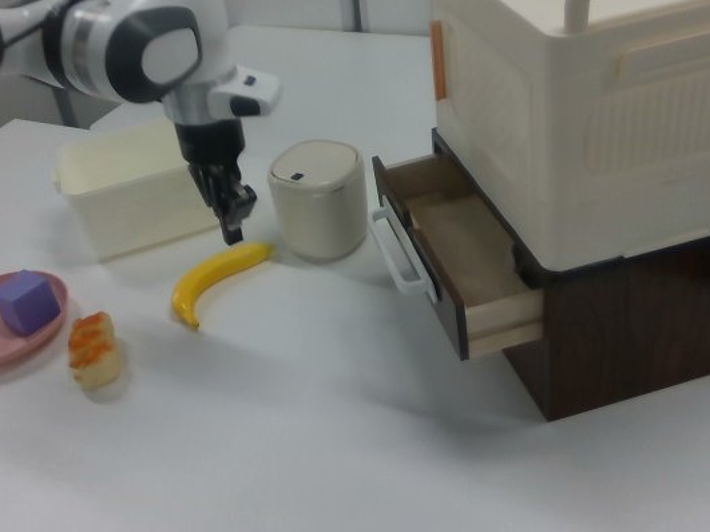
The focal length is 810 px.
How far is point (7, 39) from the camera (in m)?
0.77
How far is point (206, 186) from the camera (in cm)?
95.6
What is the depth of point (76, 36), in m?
0.76
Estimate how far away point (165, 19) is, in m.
0.77
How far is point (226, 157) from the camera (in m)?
0.90
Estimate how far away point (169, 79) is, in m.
0.78
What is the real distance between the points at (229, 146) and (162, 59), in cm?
15.9
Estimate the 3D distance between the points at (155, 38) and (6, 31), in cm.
14.4
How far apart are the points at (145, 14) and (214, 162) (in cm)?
19.9
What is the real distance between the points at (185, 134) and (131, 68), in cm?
14.9
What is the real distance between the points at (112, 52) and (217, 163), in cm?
20.1
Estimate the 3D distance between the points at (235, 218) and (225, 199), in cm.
2.9
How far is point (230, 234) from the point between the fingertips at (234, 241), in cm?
2.1
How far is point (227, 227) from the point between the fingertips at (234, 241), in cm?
2.9
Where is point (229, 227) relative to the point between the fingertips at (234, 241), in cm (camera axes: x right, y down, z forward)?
-0.3, -1.7, -2.5
